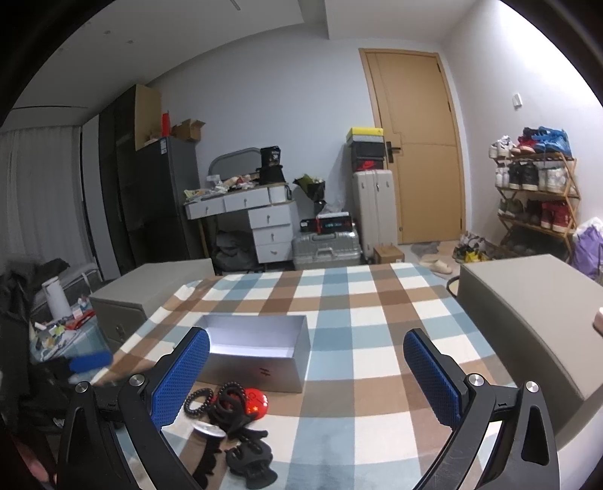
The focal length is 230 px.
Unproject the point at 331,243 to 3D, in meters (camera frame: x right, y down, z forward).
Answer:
(0.162, -0.127, 1.574)

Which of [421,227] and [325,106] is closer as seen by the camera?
[325,106]

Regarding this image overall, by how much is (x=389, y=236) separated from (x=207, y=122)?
7.088 feet

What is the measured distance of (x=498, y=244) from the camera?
156.7 cm

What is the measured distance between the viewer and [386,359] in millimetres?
301

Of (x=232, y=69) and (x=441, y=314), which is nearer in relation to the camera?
(x=441, y=314)

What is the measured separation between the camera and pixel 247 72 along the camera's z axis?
5.827 ft

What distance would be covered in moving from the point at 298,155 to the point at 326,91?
0.737 meters

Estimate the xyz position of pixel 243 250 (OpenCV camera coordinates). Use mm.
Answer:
(-595, -110, 2093)

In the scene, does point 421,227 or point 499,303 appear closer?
point 499,303

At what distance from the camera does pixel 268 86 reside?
5.984ft

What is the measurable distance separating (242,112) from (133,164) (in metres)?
1.295

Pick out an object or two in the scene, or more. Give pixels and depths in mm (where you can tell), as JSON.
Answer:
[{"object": "shoe rack", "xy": [534, 196]}, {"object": "checked cloth", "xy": [377, 339], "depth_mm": 349}, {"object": "box", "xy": [260, 362], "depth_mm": 253}]

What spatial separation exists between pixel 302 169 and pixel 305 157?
0.122 m

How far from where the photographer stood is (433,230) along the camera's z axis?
214.6 cm

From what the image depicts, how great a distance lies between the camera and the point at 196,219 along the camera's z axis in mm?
2073

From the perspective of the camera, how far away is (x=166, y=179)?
174.5cm

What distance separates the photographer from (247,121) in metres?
1.968
